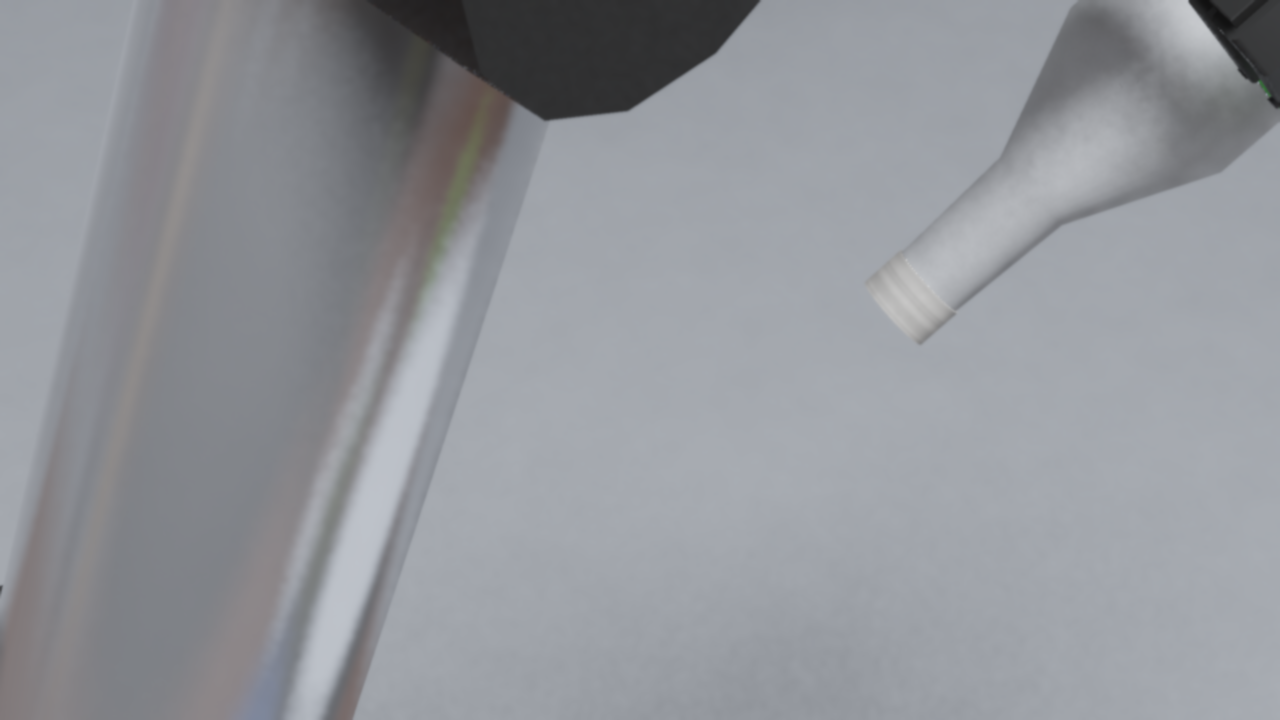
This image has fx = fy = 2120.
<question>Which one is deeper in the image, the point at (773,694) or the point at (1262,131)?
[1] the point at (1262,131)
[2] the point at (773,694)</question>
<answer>[2]</answer>
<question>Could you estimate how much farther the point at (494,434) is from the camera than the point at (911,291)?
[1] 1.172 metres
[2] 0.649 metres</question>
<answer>[1]</answer>
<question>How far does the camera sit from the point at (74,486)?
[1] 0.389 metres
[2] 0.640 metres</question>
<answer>[1]</answer>
